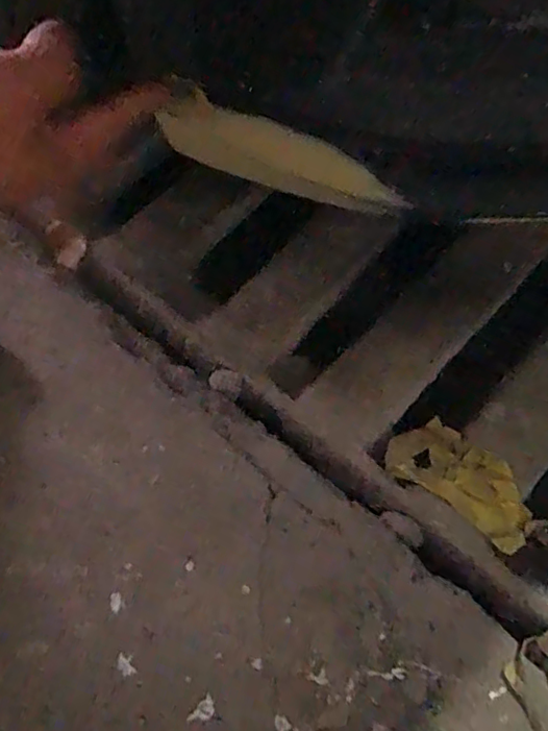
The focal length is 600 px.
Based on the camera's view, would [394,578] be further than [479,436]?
No

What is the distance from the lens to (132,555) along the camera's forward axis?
0.422 meters

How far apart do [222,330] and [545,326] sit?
286 mm

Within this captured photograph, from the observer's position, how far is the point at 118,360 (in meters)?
0.498

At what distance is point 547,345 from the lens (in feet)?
1.718

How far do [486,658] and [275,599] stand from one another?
0.152 meters

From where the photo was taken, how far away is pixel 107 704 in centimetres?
38.3

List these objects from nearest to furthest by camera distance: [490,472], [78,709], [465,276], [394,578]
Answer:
[78,709], [394,578], [490,472], [465,276]

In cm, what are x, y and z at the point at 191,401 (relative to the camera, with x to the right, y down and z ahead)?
(-6.8, 3.0, 49.2)

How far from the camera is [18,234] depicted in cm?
56.0

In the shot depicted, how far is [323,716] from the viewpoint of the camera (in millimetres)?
386

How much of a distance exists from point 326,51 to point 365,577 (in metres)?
0.336

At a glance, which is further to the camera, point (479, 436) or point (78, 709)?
point (479, 436)

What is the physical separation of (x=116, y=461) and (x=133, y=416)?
40 millimetres

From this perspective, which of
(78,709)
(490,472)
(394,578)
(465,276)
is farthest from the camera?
(465,276)

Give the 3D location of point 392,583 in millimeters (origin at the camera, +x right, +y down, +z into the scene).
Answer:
(85, 156, 430)

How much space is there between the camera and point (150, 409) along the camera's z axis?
1.576 ft

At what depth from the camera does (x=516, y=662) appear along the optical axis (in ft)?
1.373

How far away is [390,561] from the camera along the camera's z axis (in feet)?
1.436

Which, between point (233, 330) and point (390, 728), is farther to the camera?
point (233, 330)

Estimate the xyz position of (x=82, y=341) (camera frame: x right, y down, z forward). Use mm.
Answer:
(-158, -20, 499)

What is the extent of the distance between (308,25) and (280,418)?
29.7 centimetres

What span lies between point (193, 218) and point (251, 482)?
283mm
